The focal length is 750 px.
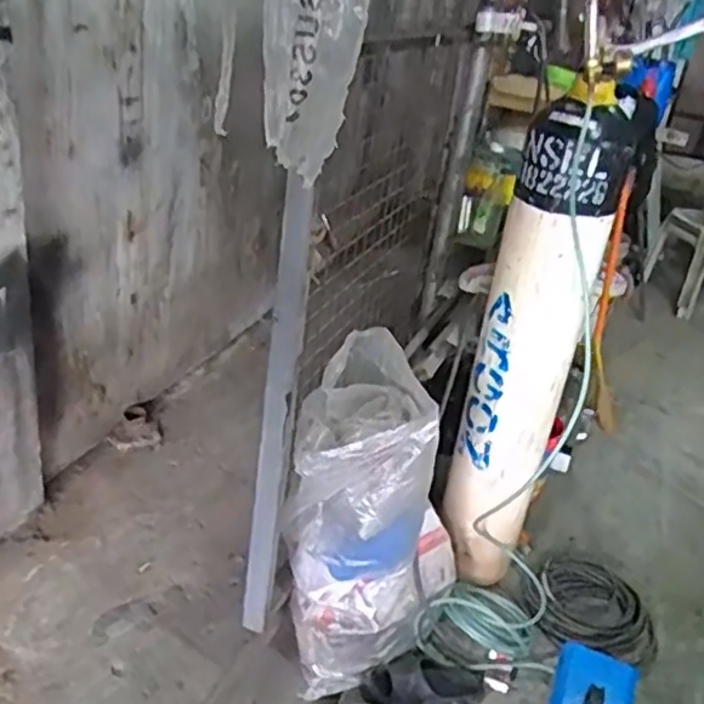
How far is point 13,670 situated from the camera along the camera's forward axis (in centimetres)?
171.5

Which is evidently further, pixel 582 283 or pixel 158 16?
pixel 158 16

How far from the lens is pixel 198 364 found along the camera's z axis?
2936mm

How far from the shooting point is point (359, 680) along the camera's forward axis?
5.677 feet

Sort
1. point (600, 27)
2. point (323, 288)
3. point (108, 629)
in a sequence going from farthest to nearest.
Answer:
point (108, 629), point (323, 288), point (600, 27)

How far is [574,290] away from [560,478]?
110.1cm

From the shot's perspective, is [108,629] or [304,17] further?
[108,629]

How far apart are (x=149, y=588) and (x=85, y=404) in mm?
663

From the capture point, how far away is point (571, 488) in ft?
8.18

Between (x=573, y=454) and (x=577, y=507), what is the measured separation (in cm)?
27.5

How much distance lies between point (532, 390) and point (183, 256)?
1.47m

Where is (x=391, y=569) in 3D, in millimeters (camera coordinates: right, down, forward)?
(87, 483, 1664)

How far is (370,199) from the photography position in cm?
163.6

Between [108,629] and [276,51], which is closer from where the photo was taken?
[276,51]

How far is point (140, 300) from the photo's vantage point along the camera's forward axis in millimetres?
2556

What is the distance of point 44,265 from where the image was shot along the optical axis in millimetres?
2100

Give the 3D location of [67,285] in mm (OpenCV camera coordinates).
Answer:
(-815, -189, 2148)

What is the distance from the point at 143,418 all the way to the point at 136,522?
1.611 feet

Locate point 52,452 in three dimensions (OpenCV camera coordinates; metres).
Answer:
(-0.937, 0.314, 2.350)

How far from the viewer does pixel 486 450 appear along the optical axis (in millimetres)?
1816

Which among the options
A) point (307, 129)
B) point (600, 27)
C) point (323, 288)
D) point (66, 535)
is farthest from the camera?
point (66, 535)

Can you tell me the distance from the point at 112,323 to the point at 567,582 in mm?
1608

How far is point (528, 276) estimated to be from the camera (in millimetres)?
1599
